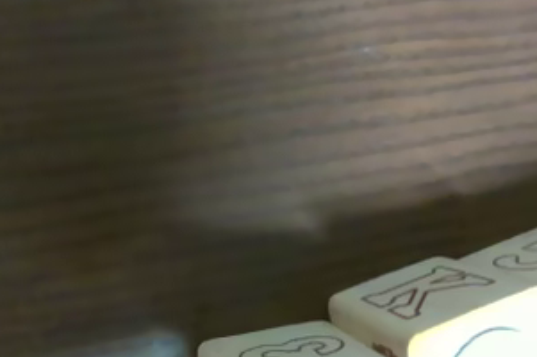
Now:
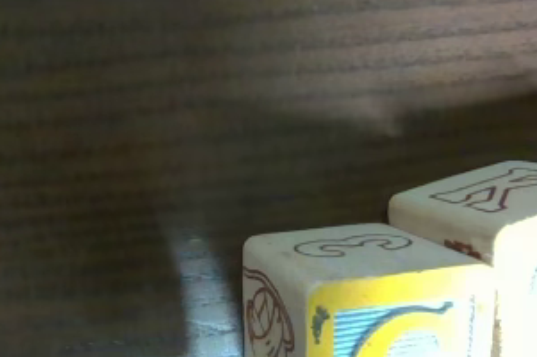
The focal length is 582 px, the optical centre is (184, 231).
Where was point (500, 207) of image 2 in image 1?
[415, 313]
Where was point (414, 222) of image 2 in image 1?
[349, 322]
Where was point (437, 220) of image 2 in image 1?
[365, 323]
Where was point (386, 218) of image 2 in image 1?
[327, 316]
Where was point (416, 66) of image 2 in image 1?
[344, 181]
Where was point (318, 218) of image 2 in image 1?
[266, 319]
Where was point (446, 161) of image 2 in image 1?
[379, 261]
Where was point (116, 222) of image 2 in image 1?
[83, 335]
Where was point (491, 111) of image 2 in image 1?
[416, 214]
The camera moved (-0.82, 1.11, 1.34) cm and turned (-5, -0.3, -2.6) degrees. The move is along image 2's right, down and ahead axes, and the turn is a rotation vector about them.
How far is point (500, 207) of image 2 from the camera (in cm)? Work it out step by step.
In image 1: (415, 313)
Lens distortion: small
Corrected for the turn = (415, 313) rotated by (5, 0.3, 2.6) degrees = (414, 272)
Shift in x = 414 - 500 = -86 px
Pixels from centre = 414 - 184 = 230 px
Depth = (focal length · move right - pixels from centre · move ahead) / shift = (582 · (-0.82) - 230 · 1.34) / (-86) = (-477.24 - 308.2) / (-86) = -785.44 / (-86) = 9.1 cm
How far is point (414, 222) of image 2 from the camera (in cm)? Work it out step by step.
In image 1: (349, 322)
Lens distortion: small
Corrected for the turn = (349, 322) rotated by (5, 0.3, 2.6) degrees = (347, 278)
Shift in x = 347 - 414 = -67 px
Pixels from centre = 347 - 184 = 163 px
Depth = (focal length · move right - pixels from centre · move ahead) / shift = (582 · (-0.82) - 163 · 1.34) / (-67) = (-477.24 - 218.42) / (-67) = -695.66 / (-67) = 10.4 cm
